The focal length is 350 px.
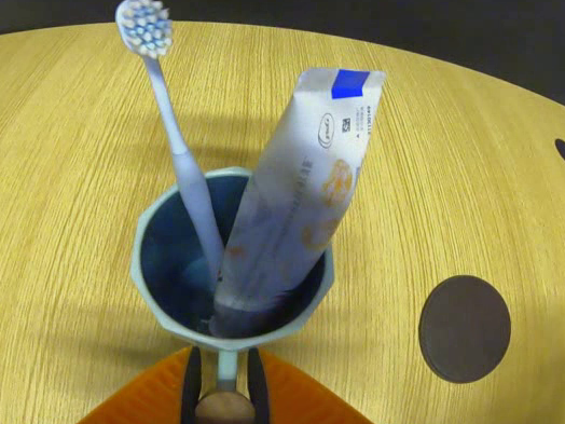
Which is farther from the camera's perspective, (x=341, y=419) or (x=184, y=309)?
(x=184, y=309)

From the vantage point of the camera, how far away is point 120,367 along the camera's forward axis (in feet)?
0.614

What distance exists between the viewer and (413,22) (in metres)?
0.351

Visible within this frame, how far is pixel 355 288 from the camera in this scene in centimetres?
24.8

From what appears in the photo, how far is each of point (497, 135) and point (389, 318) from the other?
30.3 centimetres

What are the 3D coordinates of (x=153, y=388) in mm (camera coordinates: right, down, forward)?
(-43, 72, 102)

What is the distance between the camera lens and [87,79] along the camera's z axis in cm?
30.5

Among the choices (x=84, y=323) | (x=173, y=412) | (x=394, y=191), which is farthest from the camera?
(x=394, y=191)

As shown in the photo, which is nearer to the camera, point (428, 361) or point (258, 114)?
point (428, 361)

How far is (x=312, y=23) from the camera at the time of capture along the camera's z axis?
0.371 metres

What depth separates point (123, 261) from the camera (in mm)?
223

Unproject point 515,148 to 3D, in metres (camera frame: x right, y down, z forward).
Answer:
(0.305, -0.089, 0.363)

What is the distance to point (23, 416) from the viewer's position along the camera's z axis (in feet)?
0.485

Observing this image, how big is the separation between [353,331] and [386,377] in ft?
0.160

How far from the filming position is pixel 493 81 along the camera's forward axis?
43.1 cm

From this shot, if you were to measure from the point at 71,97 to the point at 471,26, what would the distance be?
49.4 cm

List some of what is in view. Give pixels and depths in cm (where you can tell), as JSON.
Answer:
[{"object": "light blue toothbrush", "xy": [174, 125]}, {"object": "pale blue-green faceted cup", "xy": [177, 276], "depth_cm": 20.3}, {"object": "dark round coaster", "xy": [463, 328], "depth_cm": 24.1}]

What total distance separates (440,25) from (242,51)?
261 mm
